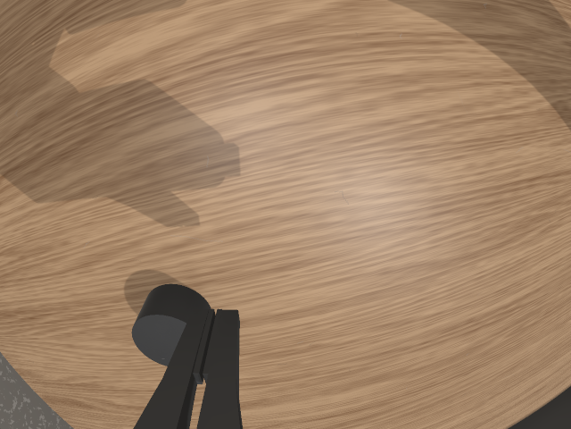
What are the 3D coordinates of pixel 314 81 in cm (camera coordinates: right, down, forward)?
(1.3, -5.9, 12.3)

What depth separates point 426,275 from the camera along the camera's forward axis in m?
0.170

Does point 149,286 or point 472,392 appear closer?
point 149,286

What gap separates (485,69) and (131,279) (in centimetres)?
23.5

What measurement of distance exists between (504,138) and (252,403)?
0.868 ft

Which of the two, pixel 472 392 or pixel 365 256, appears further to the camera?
pixel 472 392

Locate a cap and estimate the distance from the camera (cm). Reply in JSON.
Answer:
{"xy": [165, 320], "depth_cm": 13.4}

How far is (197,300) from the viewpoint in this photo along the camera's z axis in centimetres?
15.5

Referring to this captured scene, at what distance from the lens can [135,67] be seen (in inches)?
4.45

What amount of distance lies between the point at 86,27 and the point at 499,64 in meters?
0.219

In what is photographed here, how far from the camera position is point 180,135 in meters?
0.128

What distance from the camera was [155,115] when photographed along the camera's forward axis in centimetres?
12.3

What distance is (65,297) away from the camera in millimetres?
158

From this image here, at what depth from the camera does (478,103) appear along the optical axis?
130mm

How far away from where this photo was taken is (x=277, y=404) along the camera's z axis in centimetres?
21.2

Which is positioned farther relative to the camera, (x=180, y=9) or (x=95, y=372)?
(x=95, y=372)

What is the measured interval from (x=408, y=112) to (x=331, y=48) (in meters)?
0.048

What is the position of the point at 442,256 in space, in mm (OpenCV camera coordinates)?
(98, 26, 165)
